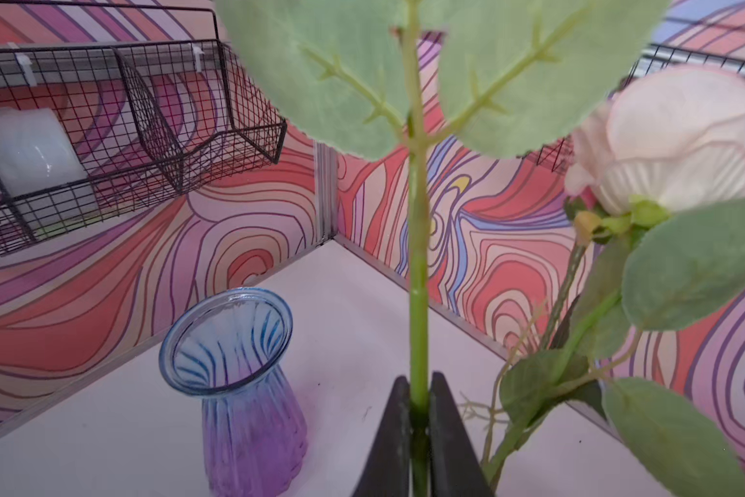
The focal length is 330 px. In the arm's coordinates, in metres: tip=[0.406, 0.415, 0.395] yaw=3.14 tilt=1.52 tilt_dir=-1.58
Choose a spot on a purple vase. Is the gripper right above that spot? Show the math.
Purple vase: pixel (224, 344)
Spot straight below the gripper: (410, 391)
Error right in the picture ~ -0.150 m
Error up in the picture ~ 0.145 m
Picture right, in the arm's axes = (cos(yaw), sin(yaw)) = (cos(3.14), sin(3.14)) = (-1.000, 0.002)
Picture up, in the arm's axes = (-sin(yaw), cos(yaw)) = (-0.002, -1.000)
Move = error right * picture right + error up * picture up = -0.150 * (-1.000, 0.002) + 0.145 * (-0.002, -1.000) = (0.150, -0.145) m
Target = tip + move = (0.406, 0.415) + (0.150, -0.145) = (0.556, 0.270) m
Distance to move = sqrt(0.150**2 + (-0.145)**2) = 0.209 m
Lined up (within 0.02 m)? 0.209 >= 0.02, so no
